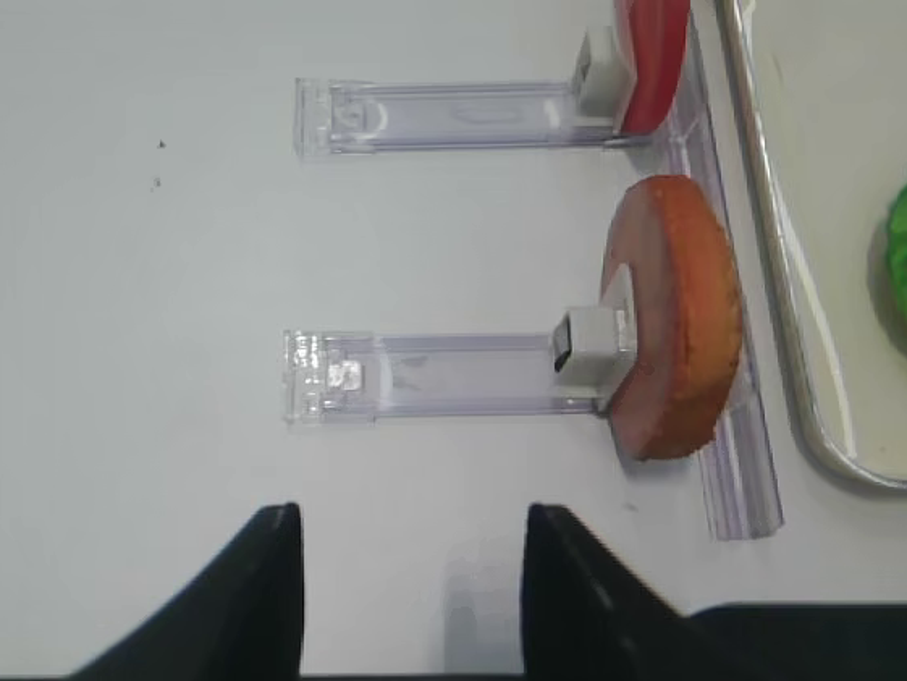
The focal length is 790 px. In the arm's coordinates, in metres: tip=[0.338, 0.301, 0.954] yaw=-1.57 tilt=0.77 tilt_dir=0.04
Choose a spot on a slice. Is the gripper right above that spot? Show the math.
Slice: at (666, 230)
Spot straight below the gripper: (429, 619)
Gap right in the image ≈ 0.075 m
Gap up in the image ≈ 0.105 m
Image right, in the arm's axes = (cos(yaw), sin(yaw)) = (cos(-1.57), sin(-1.57)) = (0.001, -1.000)
Image up, in the arm's axes = (-sin(yaw), cos(yaw)) = (1.000, 0.001)
Move = gap right * image right + gap up * image up = 0.075 * (0.001, -1.000) + 0.105 * (1.000, 0.001) = (0.105, -0.075) m
Target = tip + move = (0.338, 0.301) + (0.105, -0.075) = (0.443, 0.226) m
Distance to move = sqrt(0.105^2 + (-0.075)^2) = 0.129 m
Lined up (within 0.02 m)? 0.129 >= 0.02, so no
